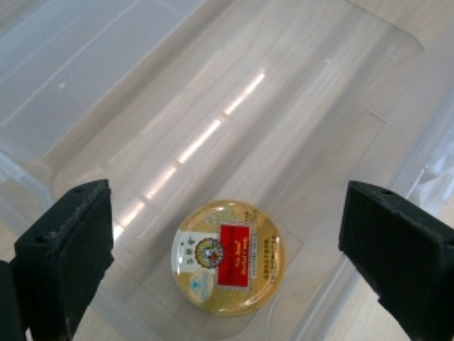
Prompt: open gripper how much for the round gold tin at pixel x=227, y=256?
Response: 0.068 metres.

